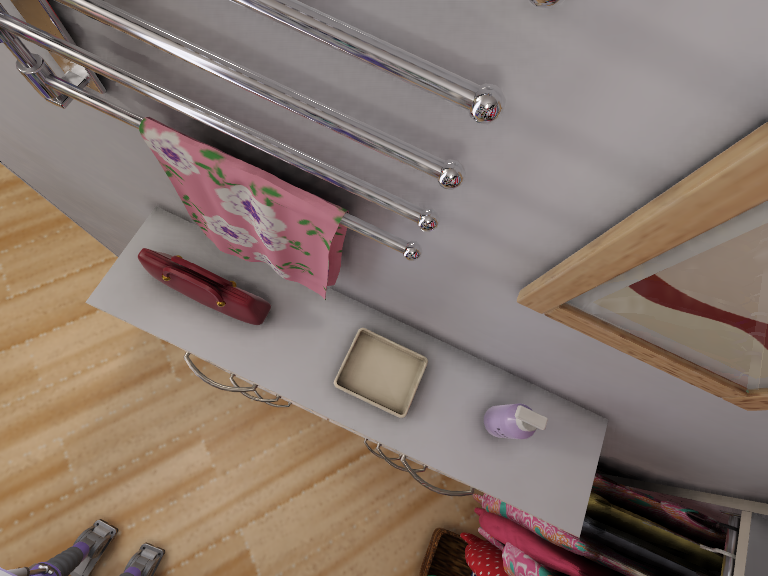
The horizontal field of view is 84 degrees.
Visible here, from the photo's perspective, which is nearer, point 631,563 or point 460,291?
point 460,291

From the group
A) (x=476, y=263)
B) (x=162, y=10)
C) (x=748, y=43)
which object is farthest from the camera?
(x=476, y=263)

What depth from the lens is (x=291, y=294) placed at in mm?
692

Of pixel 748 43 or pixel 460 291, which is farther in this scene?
pixel 460 291

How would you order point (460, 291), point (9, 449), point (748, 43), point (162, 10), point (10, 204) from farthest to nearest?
point (10, 204) → point (9, 449) → point (460, 291) → point (162, 10) → point (748, 43)

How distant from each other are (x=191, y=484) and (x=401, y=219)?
5.337ft

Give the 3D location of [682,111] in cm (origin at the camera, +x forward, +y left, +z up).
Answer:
(20.3, -14.2, 8.4)

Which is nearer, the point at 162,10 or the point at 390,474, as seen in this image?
the point at 162,10

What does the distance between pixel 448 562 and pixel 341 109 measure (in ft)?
5.905

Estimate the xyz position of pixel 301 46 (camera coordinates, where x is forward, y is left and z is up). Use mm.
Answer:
(267, 52, 151)

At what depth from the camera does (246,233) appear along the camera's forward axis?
495 mm

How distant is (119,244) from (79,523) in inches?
42.21

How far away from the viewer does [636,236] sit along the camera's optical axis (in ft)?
0.873

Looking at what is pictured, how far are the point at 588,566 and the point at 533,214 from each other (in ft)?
3.299

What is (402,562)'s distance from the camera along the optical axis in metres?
1.623

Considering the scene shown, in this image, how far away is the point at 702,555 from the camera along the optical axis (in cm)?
92.0

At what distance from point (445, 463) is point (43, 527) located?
1664mm

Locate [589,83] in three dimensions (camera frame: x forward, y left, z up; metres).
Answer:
(0.210, -0.101, 0.100)

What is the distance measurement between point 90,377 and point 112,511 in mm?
505

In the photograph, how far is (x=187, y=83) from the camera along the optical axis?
35.6 cm

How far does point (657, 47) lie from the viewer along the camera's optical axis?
18.3 centimetres

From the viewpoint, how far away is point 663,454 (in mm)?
752

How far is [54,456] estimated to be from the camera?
1.579 metres
